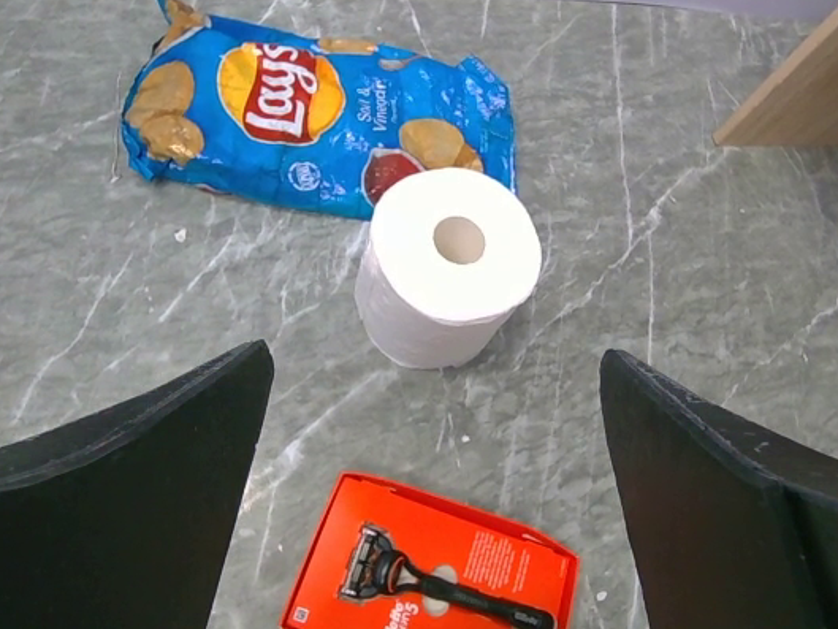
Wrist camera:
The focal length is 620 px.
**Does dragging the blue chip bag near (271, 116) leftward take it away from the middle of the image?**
yes

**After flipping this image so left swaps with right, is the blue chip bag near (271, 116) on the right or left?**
right

